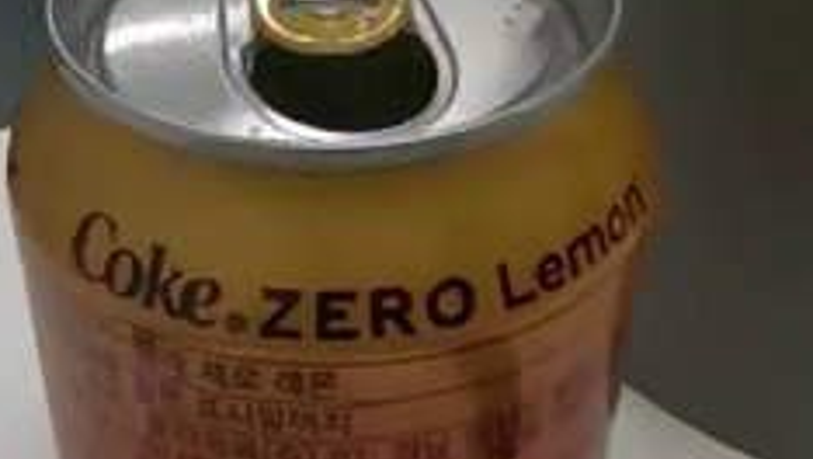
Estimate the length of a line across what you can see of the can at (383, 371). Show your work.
Actual span ≈ 5.9 cm
Edge pixels: (57, 431), (624, 328)
Span in the image = √((624 - 57)² + (431 - 328)²) = 576 px
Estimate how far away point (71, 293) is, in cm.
12.7
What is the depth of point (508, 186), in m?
0.116
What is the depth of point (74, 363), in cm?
13.4
